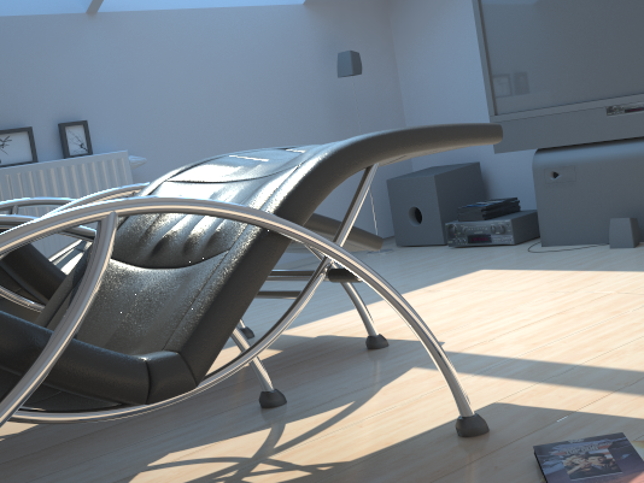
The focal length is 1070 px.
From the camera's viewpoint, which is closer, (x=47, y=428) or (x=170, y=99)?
(x=47, y=428)

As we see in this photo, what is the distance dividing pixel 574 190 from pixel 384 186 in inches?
66.6

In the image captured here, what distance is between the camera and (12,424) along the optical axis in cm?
337

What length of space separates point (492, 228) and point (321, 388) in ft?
8.86

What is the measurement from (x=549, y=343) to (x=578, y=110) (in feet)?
7.18

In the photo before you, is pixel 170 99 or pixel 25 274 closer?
pixel 25 274

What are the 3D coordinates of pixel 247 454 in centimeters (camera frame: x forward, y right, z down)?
(260, -17, 51)

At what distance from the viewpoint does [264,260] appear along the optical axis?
2130mm

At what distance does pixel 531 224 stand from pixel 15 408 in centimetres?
423

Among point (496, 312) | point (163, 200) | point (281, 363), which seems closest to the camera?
point (163, 200)

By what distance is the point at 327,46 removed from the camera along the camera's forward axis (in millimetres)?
6351

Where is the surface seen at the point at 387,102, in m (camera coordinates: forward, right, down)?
(6.65, 0.41, -0.87)

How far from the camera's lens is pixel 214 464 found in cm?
257

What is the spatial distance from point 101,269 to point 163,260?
1.81ft

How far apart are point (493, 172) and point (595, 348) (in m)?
3.30

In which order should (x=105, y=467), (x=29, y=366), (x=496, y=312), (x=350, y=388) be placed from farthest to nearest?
(x=496, y=312) → (x=350, y=388) → (x=105, y=467) → (x=29, y=366)

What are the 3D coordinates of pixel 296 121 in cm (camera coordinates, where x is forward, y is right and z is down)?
(619, -15, -70)

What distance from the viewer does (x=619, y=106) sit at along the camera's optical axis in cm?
493

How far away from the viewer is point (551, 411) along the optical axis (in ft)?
8.24

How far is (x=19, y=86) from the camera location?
16.9ft

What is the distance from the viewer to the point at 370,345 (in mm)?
3554

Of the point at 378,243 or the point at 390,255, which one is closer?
the point at 378,243

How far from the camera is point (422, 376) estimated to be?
10.1 ft
